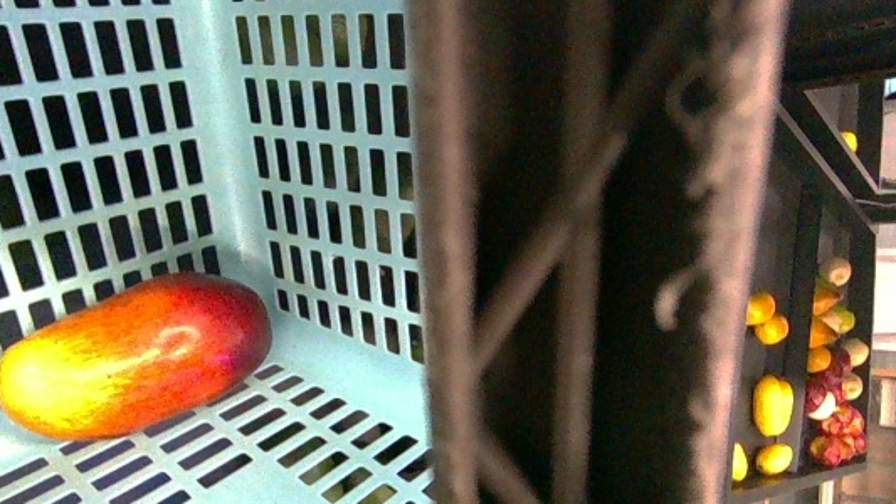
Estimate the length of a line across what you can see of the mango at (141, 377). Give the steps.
Real size ≈ 5.6 cm
Endpoints: (109, 300), (160, 422)
Size in the image = √((160 - 109)² + (422 - 300)²) = 132 px
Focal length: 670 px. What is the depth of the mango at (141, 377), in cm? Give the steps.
Distance = focal length × real size / size in the image = 670 × 5.6 / 132 = 28.4 cm
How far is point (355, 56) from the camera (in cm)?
26.3
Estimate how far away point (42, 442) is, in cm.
28.9
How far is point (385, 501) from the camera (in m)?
0.265
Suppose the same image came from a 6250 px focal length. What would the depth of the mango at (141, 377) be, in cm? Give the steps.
Distance = focal length × real size / size in the image = 6250 × 5.6 / 132 = 265.2 cm
